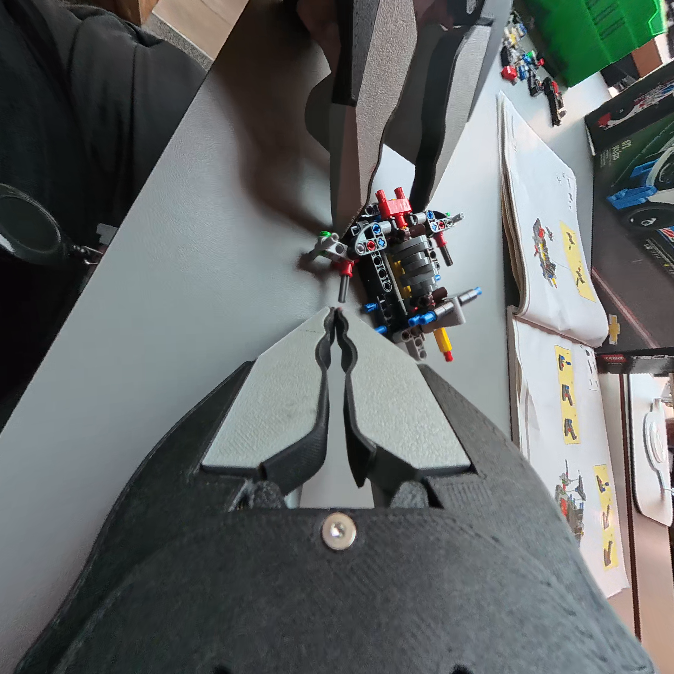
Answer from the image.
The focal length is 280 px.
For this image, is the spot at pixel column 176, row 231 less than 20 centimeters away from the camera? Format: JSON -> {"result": true}
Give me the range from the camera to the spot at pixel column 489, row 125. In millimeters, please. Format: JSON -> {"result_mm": 301}
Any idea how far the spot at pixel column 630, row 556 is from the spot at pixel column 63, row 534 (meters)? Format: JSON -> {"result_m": 0.550}
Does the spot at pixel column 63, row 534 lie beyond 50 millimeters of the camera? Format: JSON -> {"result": true}
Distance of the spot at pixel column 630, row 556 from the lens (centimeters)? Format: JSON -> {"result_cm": 34.3}
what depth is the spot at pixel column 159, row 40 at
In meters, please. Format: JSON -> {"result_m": 0.275}
